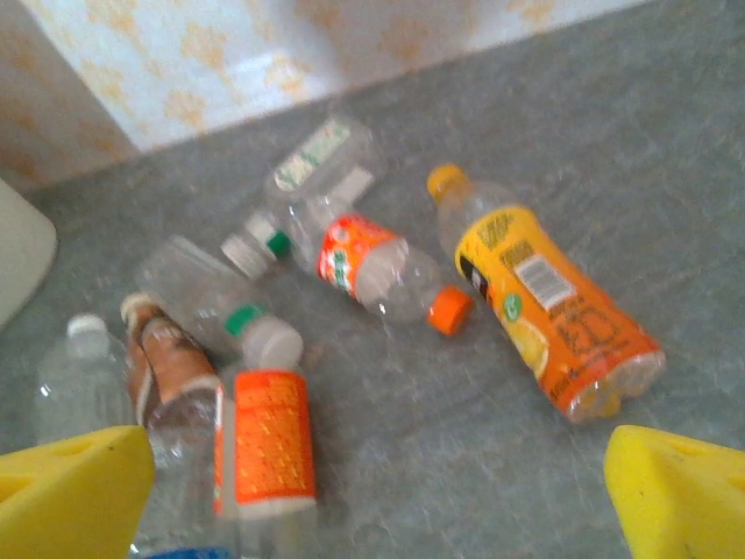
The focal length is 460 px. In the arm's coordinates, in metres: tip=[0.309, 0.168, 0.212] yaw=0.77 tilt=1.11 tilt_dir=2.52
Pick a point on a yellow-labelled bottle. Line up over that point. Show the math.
Yellow-labelled bottle: pixel (590, 358)
Where the gripper would land: (499, 542)
Offset right in the image ~ 0.063 m
Offset up in the image ~ 0.072 m
Image right, in the arm's axes = (cos(yaw), sin(yaw)) = (cos(0.77), sin(0.77)) = (0.718, 0.696)
Image up, in the arm's axes = (-sin(yaw), cos(yaw)) = (-0.696, 0.718)
Move = offset right * image right + offset up * image up = 0.063 * (0.718, 0.696) + 0.072 * (-0.696, 0.718) = (-0.005, 0.096) m
Target = tip + move = (0.309, 0.168) + (-0.005, 0.096) = (0.304, 0.264) m
Distance to move = sqrt((-0.005)**2 + 0.096**2) = 0.096 m
Lined up before the move (within 0.02 m)? 0.096 >= 0.02, so no
